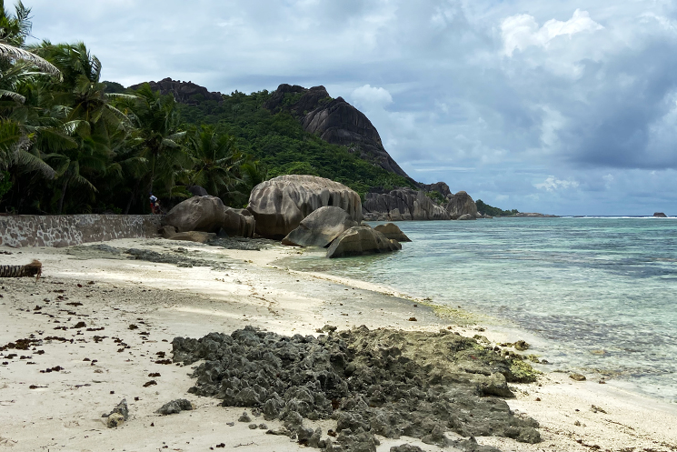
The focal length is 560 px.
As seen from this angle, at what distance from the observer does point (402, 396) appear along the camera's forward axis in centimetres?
508

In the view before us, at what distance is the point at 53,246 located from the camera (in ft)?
64.2

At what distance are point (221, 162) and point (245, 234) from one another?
37.4 ft

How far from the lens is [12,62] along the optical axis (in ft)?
54.7

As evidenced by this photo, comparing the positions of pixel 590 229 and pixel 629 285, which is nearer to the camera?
pixel 629 285

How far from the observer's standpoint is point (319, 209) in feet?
89.6

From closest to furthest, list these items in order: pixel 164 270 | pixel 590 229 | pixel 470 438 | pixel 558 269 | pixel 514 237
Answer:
pixel 470 438
pixel 164 270
pixel 558 269
pixel 514 237
pixel 590 229

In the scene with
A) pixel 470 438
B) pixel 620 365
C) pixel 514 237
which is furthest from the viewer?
pixel 514 237

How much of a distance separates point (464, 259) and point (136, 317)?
17.4 metres

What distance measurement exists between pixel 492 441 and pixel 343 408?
1239mm

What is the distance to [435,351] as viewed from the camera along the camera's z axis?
697 centimetres

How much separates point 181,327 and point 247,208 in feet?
83.0

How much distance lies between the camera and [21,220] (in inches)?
729

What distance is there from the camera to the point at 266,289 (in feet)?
39.4

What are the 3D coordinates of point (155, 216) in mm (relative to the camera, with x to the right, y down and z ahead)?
(-8825, -466, 27477)

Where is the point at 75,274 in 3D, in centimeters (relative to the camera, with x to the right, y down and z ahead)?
(-529, 96, 1159)

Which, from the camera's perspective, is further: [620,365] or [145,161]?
[145,161]

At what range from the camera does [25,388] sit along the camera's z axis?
4805 mm

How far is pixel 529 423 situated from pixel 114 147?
24.5 m

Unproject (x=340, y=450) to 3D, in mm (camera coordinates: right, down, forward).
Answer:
(18, 1545, 3908)

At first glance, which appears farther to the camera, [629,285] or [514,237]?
[514,237]

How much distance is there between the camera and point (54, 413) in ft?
14.3

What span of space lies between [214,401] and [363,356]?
72.3 inches
